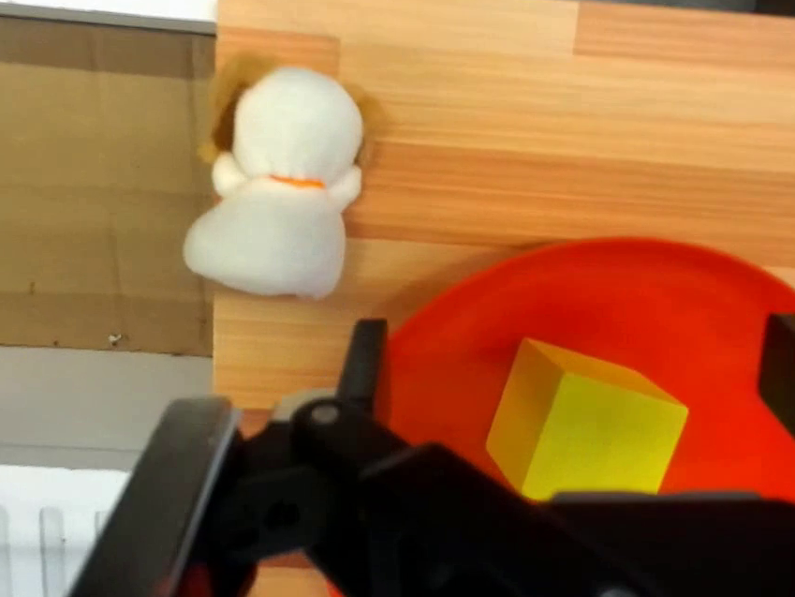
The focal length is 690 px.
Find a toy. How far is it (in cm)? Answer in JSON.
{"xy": [279, 210], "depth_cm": 20.7}
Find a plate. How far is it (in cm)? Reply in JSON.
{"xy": [658, 297], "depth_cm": 24.2}
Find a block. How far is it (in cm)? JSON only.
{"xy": [607, 425], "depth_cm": 19.8}
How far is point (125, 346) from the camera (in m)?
0.333
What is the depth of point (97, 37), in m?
0.290
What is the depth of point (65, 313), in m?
0.328
